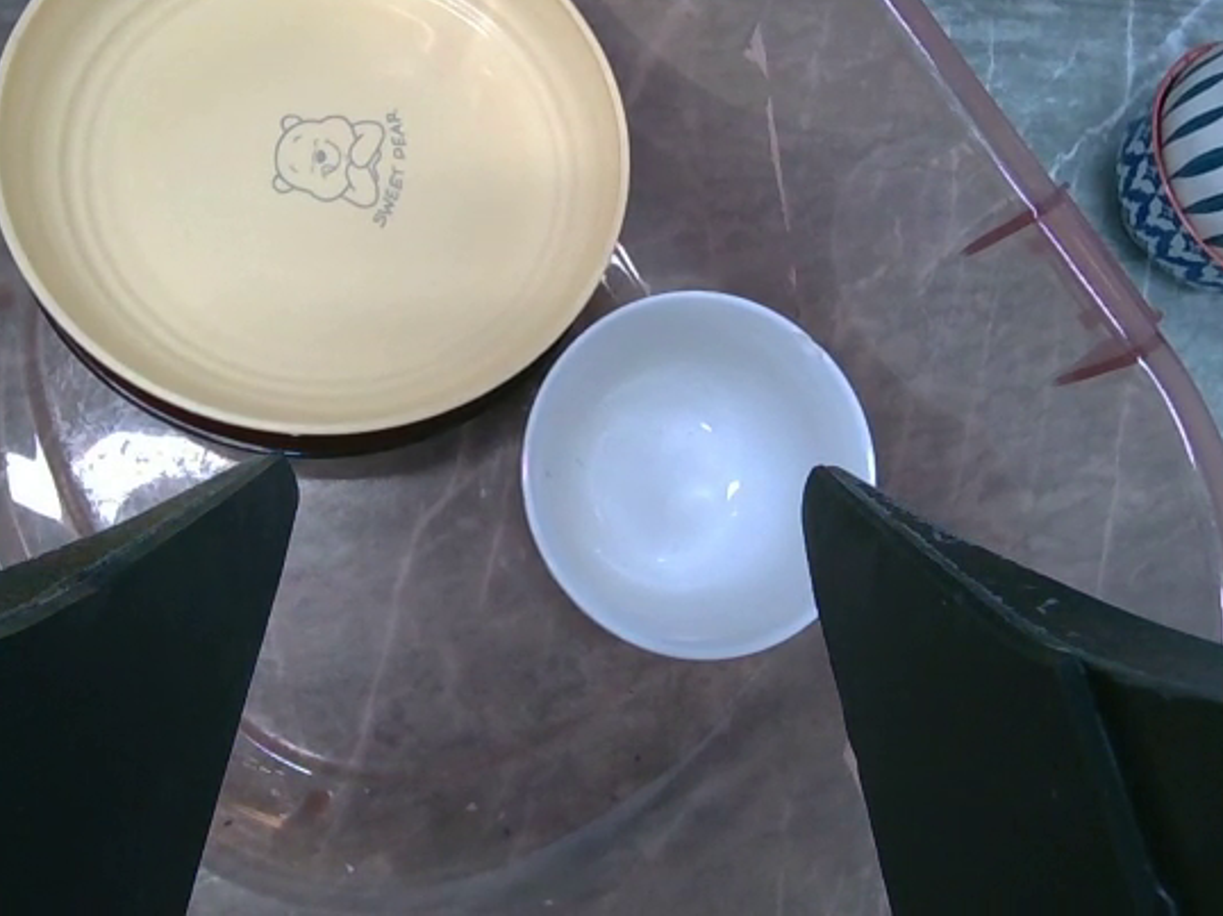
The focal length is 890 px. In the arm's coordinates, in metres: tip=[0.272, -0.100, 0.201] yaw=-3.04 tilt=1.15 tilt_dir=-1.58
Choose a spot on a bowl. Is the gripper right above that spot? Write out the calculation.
Bowl: pixel (683, 421)
Spot straight below the gripper: (448, 547)
Gap right in the image ≈ 0.078 m
Gap up in the image ≈ 0.044 m
Image right, in the arm's axes = (cos(yaw), sin(yaw)) = (cos(-3.04), sin(-3.04)) = (-0.995, -0.101)
Image up, in the arm's axes = (-sin(yaw), cos(yaw)) = (0.101, -0.995)
Move = gap right × image right + gap up × image up = 0.078 × (-0.995, -0.101) + 0.044 × (0.101, -0.995) = (-0.073, -0.052) m
Target = tip + move = (0.272, -0.100) + (-0.073, -0.052) = (0.199, -0.152) m
Length of the move = √((-0.073)² + (-0.052)²) = 0.090 m
Lined up (within 0.02 m)? 0.090 ≥ 0.02, so no
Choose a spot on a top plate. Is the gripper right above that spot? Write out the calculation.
Top plate: pixel (308, 148)
Spot straight below the gripper: (448, 547)
Gap right in the image ≈ -0.059 m
Gap up in the image ≈ 0.132 m
Image right, in the arm's axes = (cos(yaw), sin(yaw)) = (cos(-3.04), sin(-3.04)) = (-0.995, -0.101)
Image up, in the arm's axes = (-sin(yaw), cos(yaw)) = (0.101, -0.995)
Move = gap right × image right + gap up × image up = -0.059 × (-0.995, -0.101) + 0.132 × (0.101, -0.995) = (0.072, -0.125) m
Target = tip + move = (0.272, -0.100) + (0.072, -0.125) = (0.344, -0.225) m
Length of the move = √(0.072² + (-0.125)²) = 0.144 m
Lined up (within 0.02 m)? 0.144 ≥ 0.02, so no
